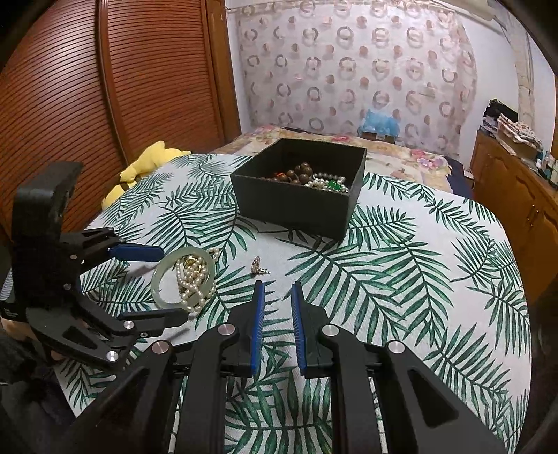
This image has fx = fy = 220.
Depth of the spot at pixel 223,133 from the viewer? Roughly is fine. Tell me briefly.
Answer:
Maybe 52 inches.
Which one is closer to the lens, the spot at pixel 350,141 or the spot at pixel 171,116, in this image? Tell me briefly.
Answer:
The spot at pixel 171,116 is closer to the camera.
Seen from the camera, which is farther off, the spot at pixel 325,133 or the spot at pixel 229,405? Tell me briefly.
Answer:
I think the spot at pixel 325,133.
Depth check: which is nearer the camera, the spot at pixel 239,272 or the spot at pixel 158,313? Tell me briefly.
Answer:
The spot at pixel 158,313 is closest.
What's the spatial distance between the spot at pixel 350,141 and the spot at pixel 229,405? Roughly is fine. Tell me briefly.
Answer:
Estimated: 54 inches.
